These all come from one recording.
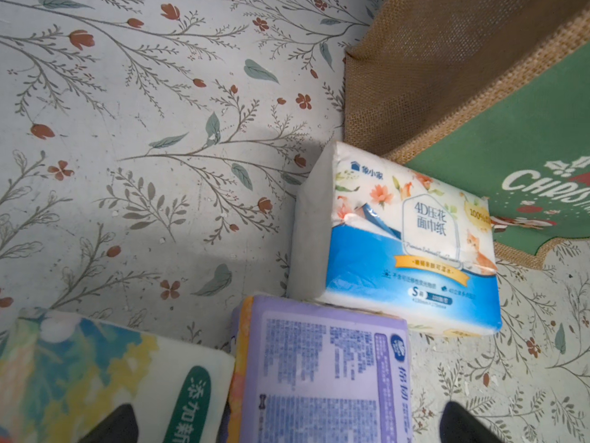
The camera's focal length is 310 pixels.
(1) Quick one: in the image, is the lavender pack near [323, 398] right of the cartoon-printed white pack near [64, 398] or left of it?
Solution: right
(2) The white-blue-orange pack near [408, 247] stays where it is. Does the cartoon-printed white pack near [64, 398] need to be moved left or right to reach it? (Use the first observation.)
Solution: right
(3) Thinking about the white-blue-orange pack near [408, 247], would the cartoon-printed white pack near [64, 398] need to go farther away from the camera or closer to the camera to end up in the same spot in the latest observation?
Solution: farther
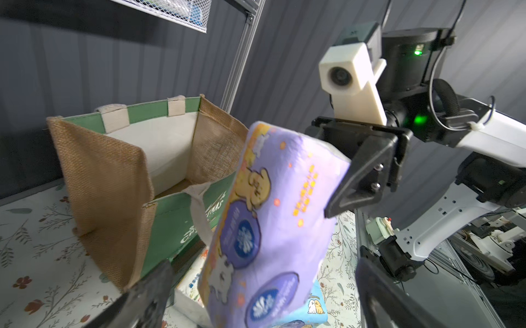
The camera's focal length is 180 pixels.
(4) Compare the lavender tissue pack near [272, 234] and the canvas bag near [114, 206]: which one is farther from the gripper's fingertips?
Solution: canvas bag
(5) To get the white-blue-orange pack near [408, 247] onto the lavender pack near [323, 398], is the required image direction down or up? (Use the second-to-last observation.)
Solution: down
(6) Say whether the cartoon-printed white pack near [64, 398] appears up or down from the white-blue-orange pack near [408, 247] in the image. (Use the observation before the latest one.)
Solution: down
